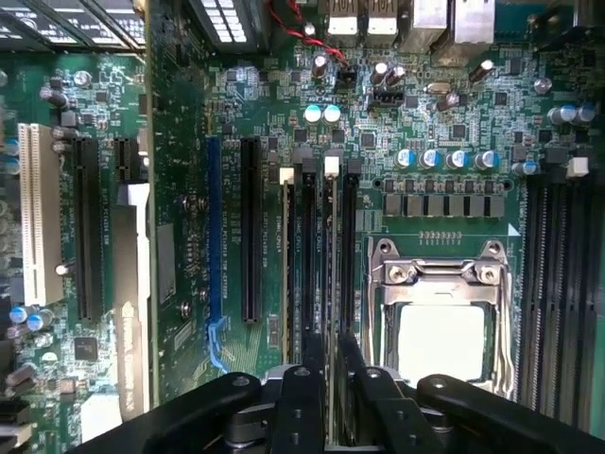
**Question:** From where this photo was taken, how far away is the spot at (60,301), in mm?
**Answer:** approximately 190 mm

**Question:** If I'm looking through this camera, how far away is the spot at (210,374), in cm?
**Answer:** approximately 18.8 cm

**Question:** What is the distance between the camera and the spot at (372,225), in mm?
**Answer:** approximately 188 mm

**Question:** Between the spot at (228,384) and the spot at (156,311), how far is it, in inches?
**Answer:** approximately 1.4 in

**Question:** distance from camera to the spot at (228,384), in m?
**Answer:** approximately 0.103 m

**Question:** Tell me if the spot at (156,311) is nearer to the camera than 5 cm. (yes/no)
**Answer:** no

